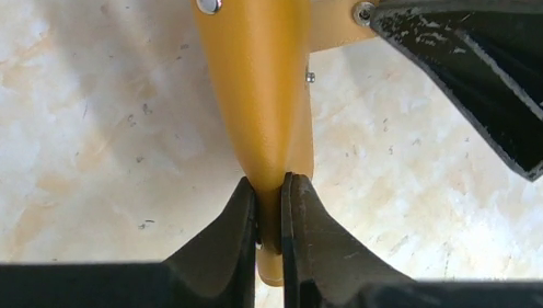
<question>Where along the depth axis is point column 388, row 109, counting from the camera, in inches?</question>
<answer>Around 9.2 in.</answer>
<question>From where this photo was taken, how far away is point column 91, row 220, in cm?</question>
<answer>Approximately 17.6 cm.</answer>
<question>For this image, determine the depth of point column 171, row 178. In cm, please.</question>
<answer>Around 18.8 cm.</answer>
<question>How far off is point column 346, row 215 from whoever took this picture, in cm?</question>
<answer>22.9 cm.</answer>
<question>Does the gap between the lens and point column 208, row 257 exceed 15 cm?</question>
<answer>no</answer>
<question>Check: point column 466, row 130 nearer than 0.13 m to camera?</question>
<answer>no</answer>
